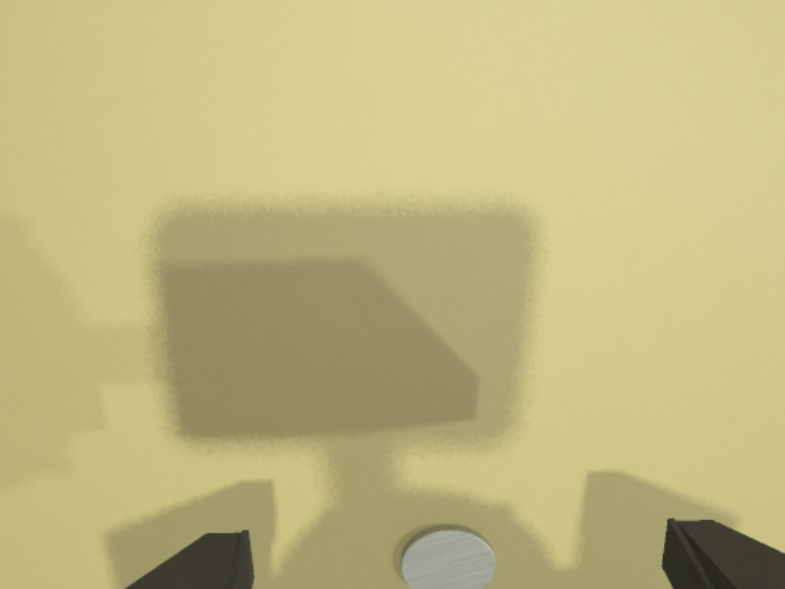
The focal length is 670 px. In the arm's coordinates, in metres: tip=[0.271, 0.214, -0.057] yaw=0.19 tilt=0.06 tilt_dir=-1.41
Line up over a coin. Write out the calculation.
Coin: pixel (448, 561)
Spot straight below the gripper: (437, 420)
Error right in the image ≈ 0.001 m
Error up in the image ≈ -0.035 m
Image right, in the arm's axes = (cos(yaw), sin(yaw)) = (cos(0.19), sin(0.19)) = (0.982, 0.189)
Image up, in the arm's axes = (-sin(yaw), cos(yaw)) = (-0.189, 0.982)
Move = error right × image right + error up × image up = 0.001 × (0.982, 0.189) + (-0.035) × (-0.189, 0.982) = (0.008, -0.034) m
New position = tip + move = (0.271, 0.214) + (0.008, -0.034) = (0.279, 0.180) m
Distance to move = √(0.008² + (-0.034)²) = 0.035 m
Lined up already (within 0.02 m)? 0.035 ≥ 0.02, so no
